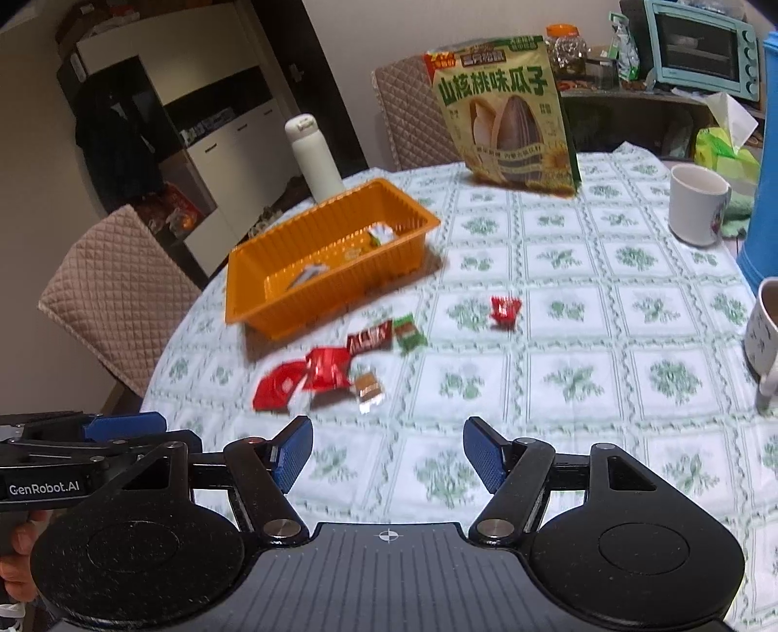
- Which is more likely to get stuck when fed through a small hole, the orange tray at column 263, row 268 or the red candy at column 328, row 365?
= the orange tray
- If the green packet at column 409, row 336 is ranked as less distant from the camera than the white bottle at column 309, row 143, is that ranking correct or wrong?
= correct
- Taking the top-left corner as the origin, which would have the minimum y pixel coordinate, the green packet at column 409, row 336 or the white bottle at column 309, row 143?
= the white bottle
